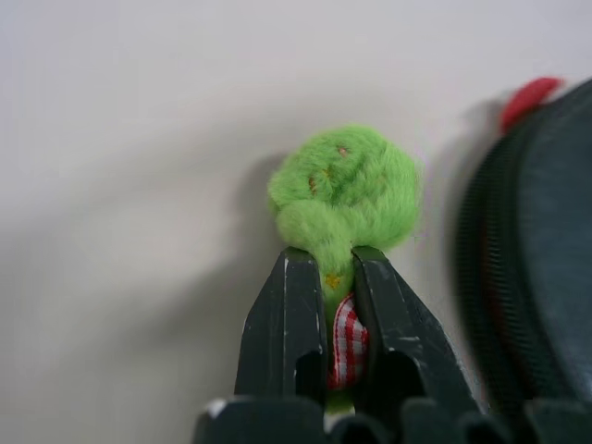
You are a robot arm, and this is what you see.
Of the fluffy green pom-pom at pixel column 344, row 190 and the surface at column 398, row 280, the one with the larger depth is the fluffy green pom-pom at pixel column 344, row 190.
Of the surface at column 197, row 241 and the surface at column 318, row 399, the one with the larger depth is the surface at column 197, row 241.
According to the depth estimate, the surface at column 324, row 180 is 10.3 cm from the camera.
